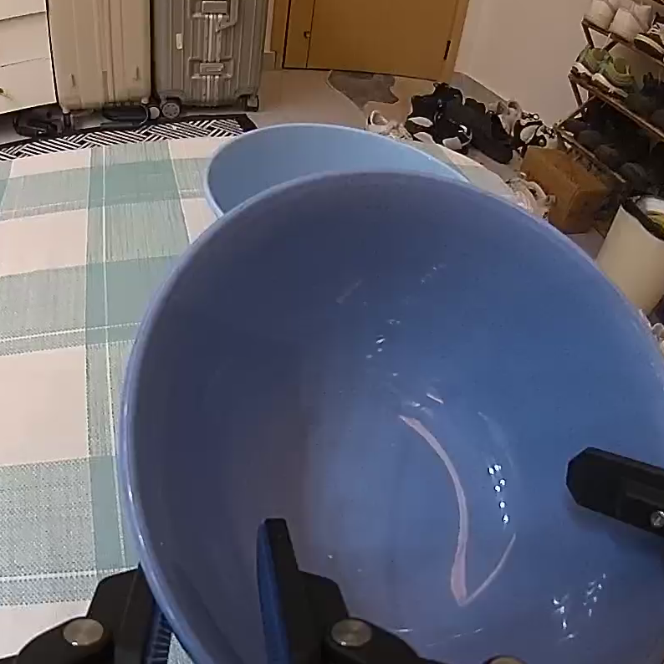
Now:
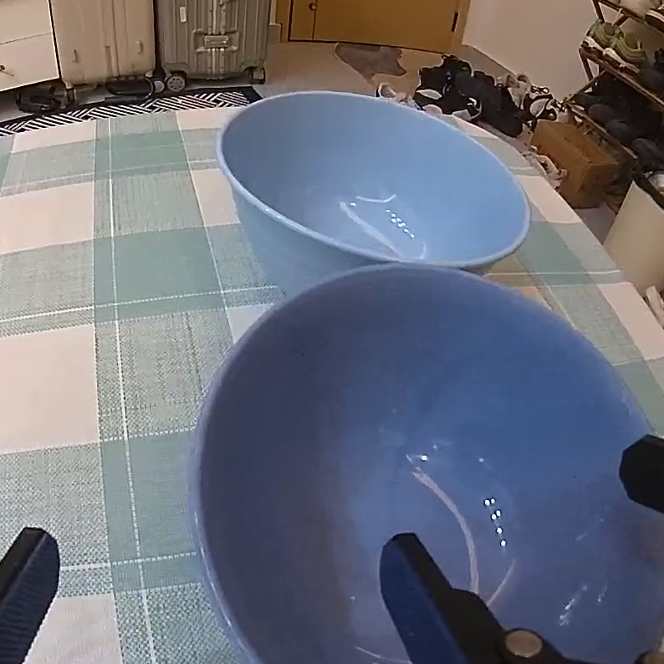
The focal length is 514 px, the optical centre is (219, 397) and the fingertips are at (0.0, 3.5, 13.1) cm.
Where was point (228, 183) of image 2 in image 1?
[213, 213]
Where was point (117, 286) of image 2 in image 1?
[108, 310]
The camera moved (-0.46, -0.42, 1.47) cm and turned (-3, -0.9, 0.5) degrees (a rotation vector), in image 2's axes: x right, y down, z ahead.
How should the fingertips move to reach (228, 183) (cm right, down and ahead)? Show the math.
Same point in image 1: (213, 213)
Lens distortion: too large to triangulate
Depth ~ 25.9 cm
Right of the camera ~ 0.4 cm
Down from the camera ~ -11.5 cm
Offset = (right, down, depth) - fingertips = (0.4, -11.5, 25.9) - (0.0, 3.5, 13.1) = (0.4, -15.0, 12.8) cm
Would closing now pinch that exact spot? no
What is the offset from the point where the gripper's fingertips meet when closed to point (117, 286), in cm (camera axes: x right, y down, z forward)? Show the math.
Same point in image 1: (108, 310)
Lens distortion: small
Corrected for the turn = (108, 310) rotated by (3, 0.9, -0.5) degrees = (114, 283)
Shift in x = 114 - 117 = -3 px, too small to triangulate
Depth ~ 35.3 cm
Right of the camera ~ -7.2 cm
Down from the camera ~ -7.9 cm
Offset = (right, down, depth) - fingertips = (-7.2, -7.9, 35.3) - (0.0, 3.5, 13.1) = (-7.2, -11.4, 22.2) cm
Would closing now pinch that exact spot? no
